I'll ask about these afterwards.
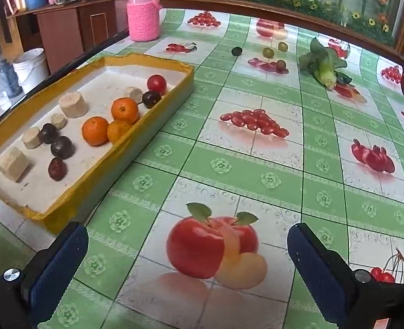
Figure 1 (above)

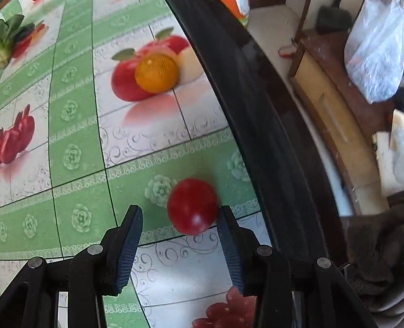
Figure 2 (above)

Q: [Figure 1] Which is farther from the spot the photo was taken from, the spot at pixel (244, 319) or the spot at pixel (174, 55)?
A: The spot at pixel (174, 55) is the more distant one.
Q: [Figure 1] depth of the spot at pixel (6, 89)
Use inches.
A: Looks like 60.7 in.
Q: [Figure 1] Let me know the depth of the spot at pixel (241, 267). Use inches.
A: Around 7.5 in.
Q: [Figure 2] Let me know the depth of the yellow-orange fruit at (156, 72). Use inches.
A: 5.2 in from the camera.
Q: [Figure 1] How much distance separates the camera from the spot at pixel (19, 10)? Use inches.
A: 46.1 in or so.
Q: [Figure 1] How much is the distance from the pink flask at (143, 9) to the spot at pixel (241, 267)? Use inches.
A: Around 20.9 in, point to point.
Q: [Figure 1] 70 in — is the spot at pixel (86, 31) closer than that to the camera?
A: Yep.
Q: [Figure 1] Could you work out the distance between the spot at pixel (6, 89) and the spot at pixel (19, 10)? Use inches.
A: 29.1 in
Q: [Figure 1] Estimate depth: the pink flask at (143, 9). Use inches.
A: I'd estimate 17.7 in.
